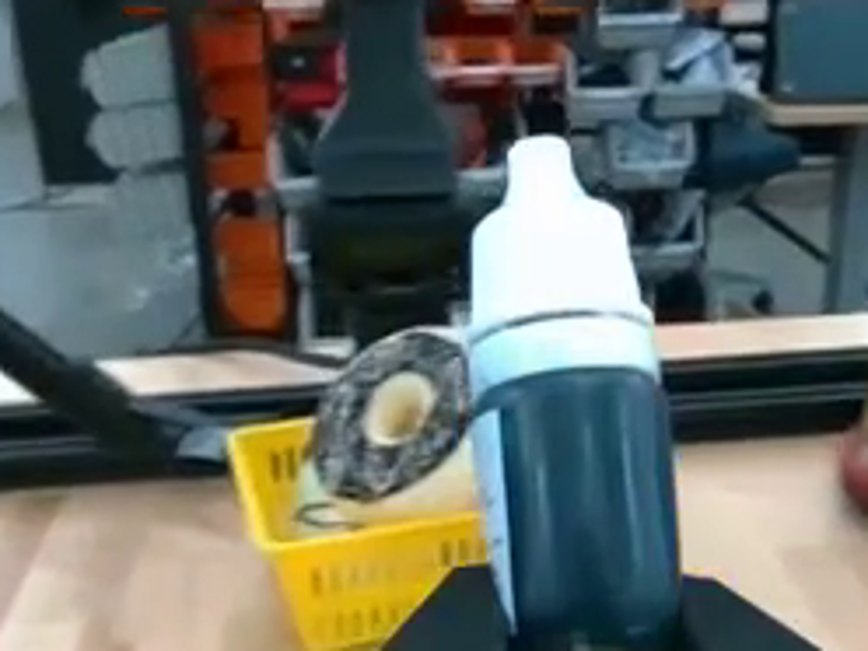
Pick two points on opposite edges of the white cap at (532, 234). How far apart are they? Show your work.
Actual span: about 1.5 cm
Edge pixels: (473, 239), (623, 228)
Apparent span = sqrt((623 - 473)^2 + (239 - 228)^2) = 150 px
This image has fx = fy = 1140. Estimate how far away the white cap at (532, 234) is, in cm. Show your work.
Distance = focal length * actual span / apparent span = 1140 * 1.5 / 150 = 11.4 cm
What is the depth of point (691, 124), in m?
2.12
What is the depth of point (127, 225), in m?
2.68
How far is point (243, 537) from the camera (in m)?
0.52
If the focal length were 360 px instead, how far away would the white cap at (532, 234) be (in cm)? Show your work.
Distance = focal length * actual span / apparent span = 360 * 1.5 / 150 = 3.6 cm
